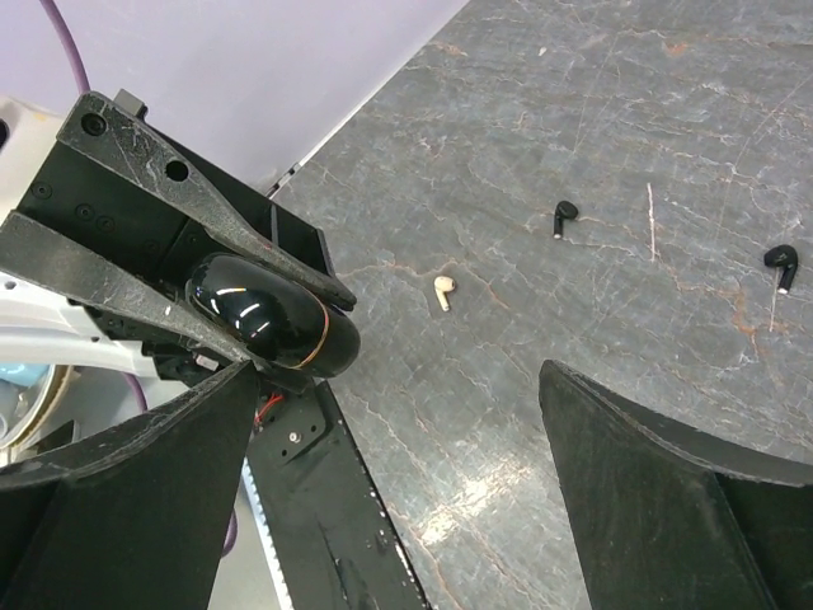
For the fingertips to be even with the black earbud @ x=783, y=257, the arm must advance 15.3 centimeters.
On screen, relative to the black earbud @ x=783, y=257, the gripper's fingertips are lower.
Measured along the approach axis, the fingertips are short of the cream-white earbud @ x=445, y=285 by 22.6 centimeters.
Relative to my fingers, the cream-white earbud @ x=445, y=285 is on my right.
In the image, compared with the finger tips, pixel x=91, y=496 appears lower.
